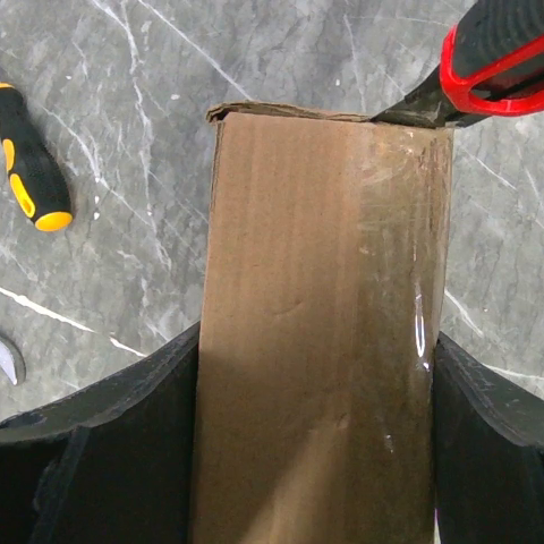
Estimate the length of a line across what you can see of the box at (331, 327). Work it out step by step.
Actual span ~ 5.8 cm
Opposite edges: (202, 322), (436, 332)
Span in pixels = sqrt((436 - 202)**2 + (332 - 322)**2) = 234 px
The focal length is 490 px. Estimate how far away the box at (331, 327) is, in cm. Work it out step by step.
Depth = focal length * actual span / span in pixels = 490 * 5.8 / 234 = 12.1 cm
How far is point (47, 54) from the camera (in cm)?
32.9
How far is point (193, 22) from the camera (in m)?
0.326
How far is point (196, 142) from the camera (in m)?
0.319
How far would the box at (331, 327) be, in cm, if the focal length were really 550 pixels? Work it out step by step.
Depth = focal length * actual span / span in pixels = 550 * 5.8 / 234 = 13.6 cm
